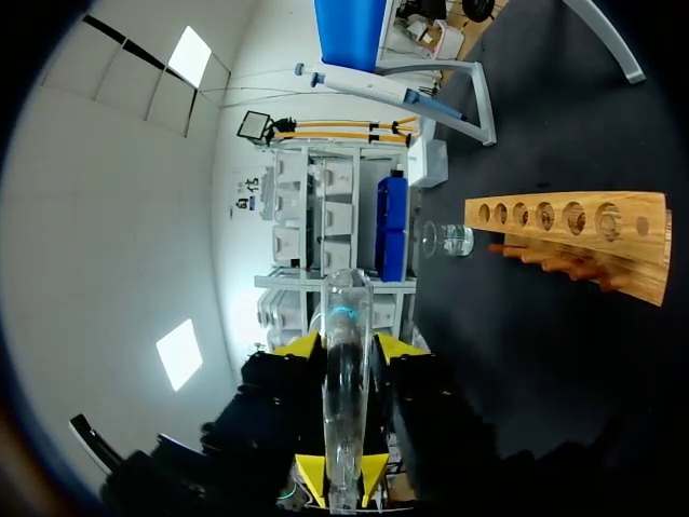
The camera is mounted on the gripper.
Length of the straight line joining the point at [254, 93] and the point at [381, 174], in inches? 73.9
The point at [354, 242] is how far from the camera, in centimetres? 180.9
